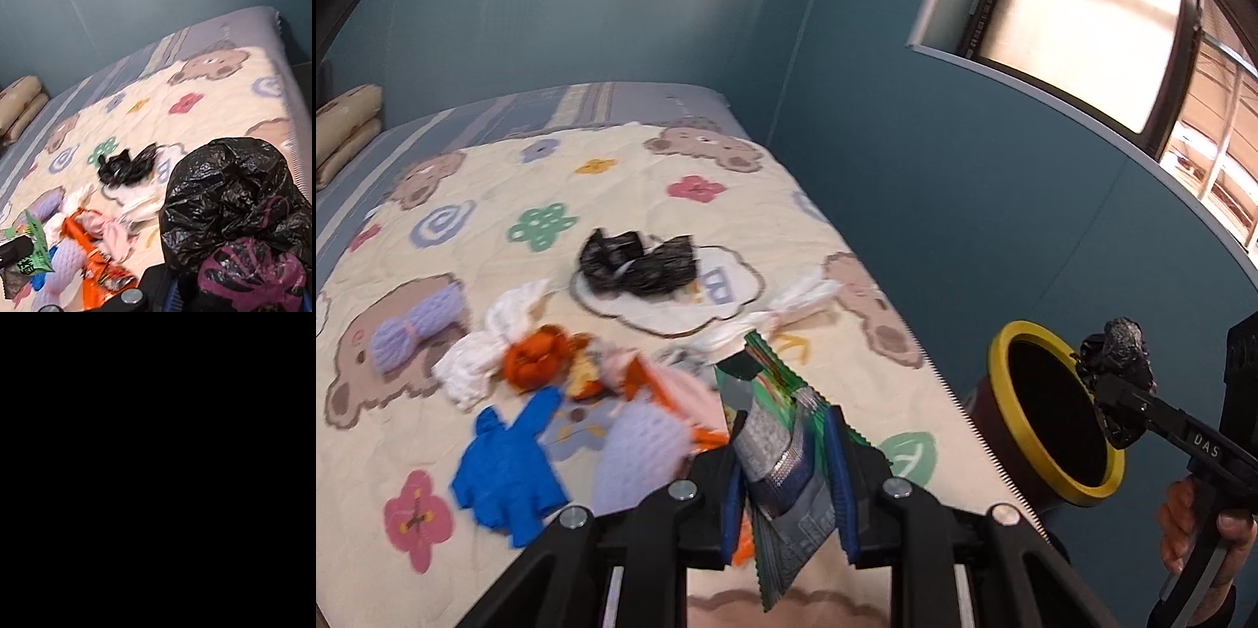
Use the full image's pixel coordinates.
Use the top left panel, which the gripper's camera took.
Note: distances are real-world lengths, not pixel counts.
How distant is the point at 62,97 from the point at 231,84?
5.453 feet

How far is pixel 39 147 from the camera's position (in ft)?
4.220

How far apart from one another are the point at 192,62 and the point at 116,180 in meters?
0.445

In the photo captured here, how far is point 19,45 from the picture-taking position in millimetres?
2034

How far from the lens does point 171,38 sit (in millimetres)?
1600

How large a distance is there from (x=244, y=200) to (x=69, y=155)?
75.5cm

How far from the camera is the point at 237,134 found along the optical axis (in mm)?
436

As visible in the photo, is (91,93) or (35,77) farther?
(35,77)

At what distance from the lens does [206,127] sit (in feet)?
1.641

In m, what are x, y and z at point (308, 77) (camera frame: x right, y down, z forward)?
(0.858, -0.475, 1.435)

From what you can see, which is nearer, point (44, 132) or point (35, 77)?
point (44, 132)

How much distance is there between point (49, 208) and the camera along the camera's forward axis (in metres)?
0.596

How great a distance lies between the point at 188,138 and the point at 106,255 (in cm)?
24.6

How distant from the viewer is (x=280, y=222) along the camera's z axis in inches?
3.37

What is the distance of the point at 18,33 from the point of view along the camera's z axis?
6.454 feet

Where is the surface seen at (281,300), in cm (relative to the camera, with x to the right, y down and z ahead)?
(3.6, 4.5, 7.2)

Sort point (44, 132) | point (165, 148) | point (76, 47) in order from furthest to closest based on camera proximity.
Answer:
point (76, 47)
point (44, 132)
point (165, 148)
